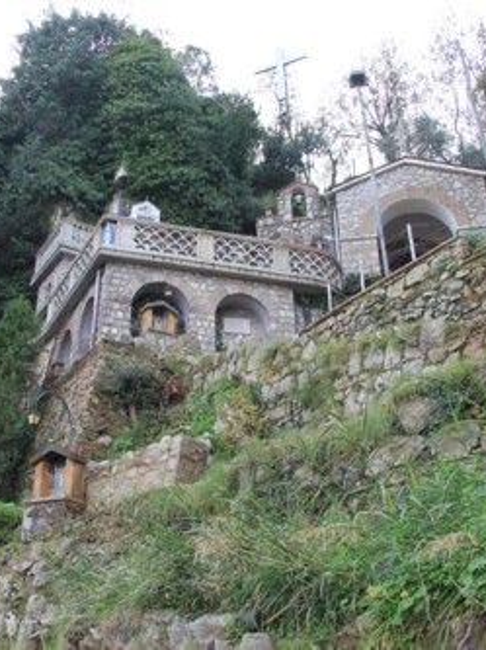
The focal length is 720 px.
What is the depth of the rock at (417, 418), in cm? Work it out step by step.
Endpoints: (415, 397), (414, 434)
Real span ≈ 26.4 cm
Apparent span = √((415 - 414)² + (434 - 397)²) = 37 px
Distance from the camera = focal length × real span / apparent span = 720 × 26.4 / 37 = 513.7 cm
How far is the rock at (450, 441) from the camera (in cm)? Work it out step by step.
Endpoints: (427, 445), (480, 433)
Real span ≈ 35.1 cm
Apparent span = √((480 - 427)² + (445 - 433)²) = 54 px
Distance from the camera = focal length × real span / apparent span = 720 × 35.1 / 54 = 468.0 cm
